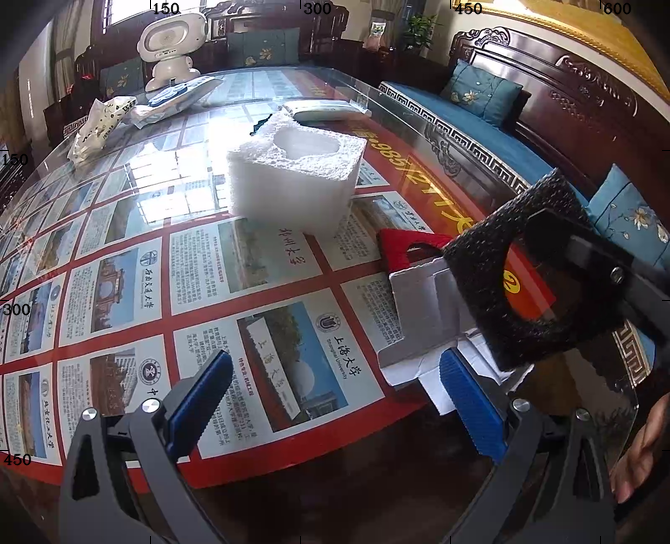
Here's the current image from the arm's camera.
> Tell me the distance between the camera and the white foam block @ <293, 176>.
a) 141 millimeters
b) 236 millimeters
a) 141 millimeters
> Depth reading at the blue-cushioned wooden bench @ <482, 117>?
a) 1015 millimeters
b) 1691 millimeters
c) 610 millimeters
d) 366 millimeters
a) 1015 millimeters
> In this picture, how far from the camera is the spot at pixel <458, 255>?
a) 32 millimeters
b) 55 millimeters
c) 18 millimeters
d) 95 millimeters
d) 95 millimeters
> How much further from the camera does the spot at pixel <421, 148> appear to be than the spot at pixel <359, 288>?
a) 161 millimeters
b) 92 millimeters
a) 161 millimeters
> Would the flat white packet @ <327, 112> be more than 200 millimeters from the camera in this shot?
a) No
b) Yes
b) Yes
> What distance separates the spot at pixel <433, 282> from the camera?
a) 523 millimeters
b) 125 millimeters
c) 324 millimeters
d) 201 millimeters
b) 125 millimeters
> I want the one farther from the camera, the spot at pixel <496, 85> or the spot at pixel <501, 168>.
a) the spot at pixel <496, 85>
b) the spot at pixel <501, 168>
a) the spot at pixel <496, 85>
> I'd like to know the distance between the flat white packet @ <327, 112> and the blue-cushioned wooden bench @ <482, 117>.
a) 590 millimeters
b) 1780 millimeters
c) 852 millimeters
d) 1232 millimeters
d) 1232 millimeters
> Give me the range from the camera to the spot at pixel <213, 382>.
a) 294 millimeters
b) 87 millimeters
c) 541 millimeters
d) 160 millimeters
b) 87 millimeters
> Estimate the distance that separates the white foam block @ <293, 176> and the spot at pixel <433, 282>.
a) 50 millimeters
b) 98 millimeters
b) 98 millimeters
